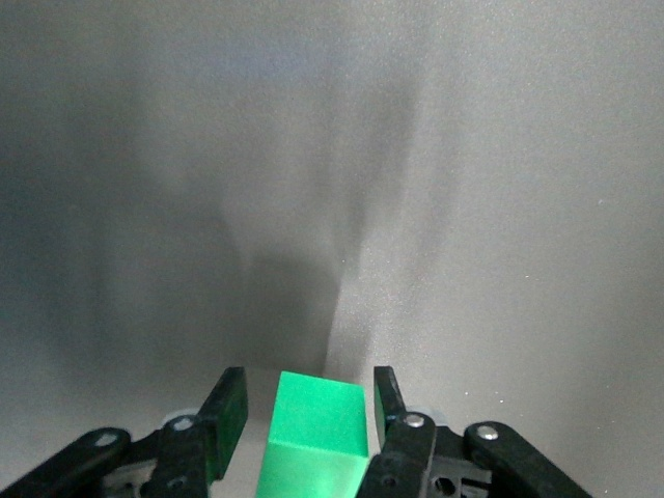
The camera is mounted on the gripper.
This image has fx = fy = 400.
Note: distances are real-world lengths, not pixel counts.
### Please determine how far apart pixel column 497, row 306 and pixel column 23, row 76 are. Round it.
24 cm.

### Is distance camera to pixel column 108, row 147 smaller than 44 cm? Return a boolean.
True

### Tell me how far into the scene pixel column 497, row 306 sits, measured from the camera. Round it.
21 cm.

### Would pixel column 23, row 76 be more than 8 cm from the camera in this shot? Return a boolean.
True

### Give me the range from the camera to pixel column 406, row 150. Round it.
18 cm.

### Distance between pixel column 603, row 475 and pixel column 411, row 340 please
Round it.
16 cm.

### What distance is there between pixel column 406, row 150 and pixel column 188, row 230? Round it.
11 cm.

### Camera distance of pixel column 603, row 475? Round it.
25 cm.

